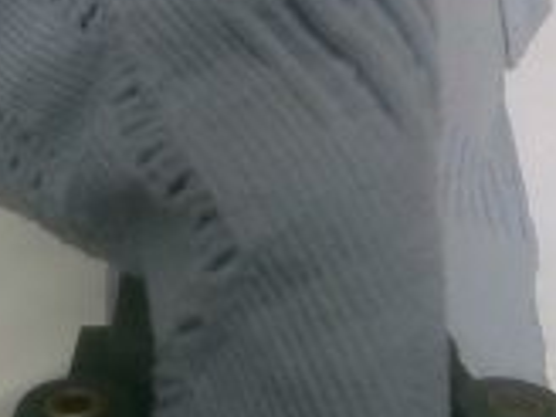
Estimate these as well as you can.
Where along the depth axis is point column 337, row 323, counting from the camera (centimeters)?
I'd say 7.2cm.
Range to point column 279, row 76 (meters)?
Its depth is about 0.075m.
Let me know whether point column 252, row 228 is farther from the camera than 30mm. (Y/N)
Y
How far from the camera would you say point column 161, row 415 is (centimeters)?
Looks like 7.6cm.
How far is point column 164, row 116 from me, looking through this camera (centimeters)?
7.5cm.
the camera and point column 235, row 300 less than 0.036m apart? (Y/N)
N
